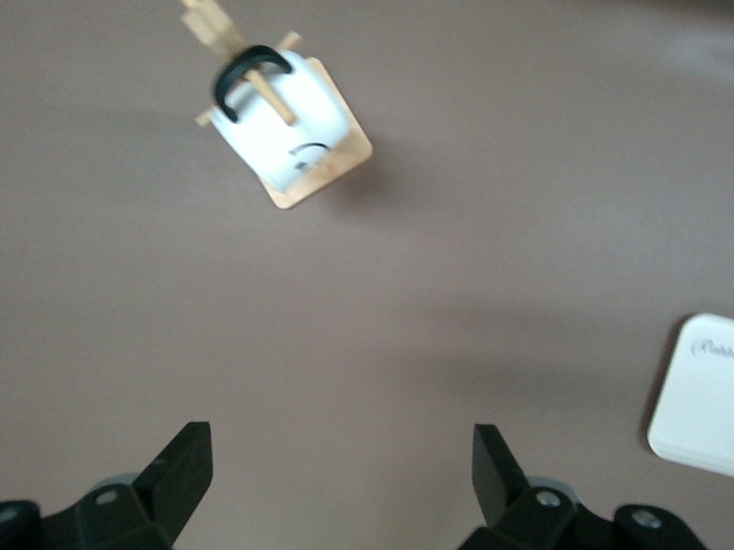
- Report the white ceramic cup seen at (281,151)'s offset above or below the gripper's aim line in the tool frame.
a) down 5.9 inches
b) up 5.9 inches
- b)
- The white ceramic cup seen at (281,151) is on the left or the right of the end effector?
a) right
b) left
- b)
